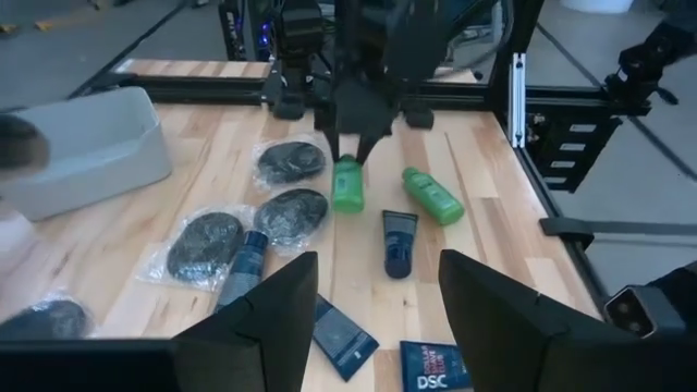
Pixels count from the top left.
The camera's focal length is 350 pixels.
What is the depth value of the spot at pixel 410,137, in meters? 0.584 meters
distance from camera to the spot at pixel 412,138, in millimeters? 581 millimeters
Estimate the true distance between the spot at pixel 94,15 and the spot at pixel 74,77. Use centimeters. 148.6 centimeters
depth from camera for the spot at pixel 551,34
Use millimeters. 3412 millimeters
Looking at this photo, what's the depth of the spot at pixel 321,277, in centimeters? 38.4 centimeters
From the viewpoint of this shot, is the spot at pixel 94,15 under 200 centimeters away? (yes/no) no
